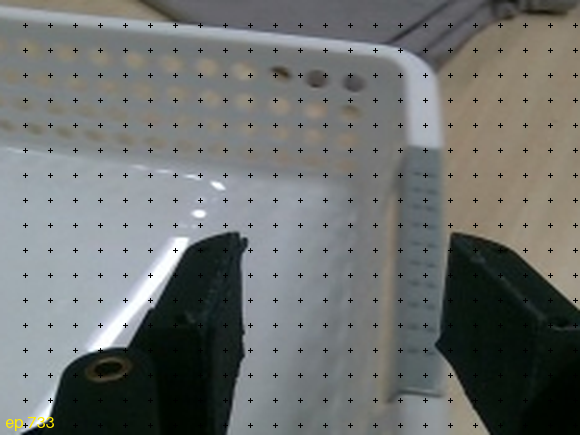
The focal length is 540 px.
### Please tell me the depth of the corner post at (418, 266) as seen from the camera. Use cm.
15.4 cm.

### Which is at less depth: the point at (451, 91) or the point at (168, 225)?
The point at (168, 225).

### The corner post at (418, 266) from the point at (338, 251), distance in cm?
8.4 cm.

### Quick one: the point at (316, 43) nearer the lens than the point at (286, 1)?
Yep.

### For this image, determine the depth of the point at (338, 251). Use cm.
23.6 cm.

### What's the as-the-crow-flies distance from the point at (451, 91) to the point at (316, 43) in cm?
11.9 cm.

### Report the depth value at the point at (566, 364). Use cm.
7.1 cm.

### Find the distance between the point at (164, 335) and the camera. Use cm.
7.2 cm.

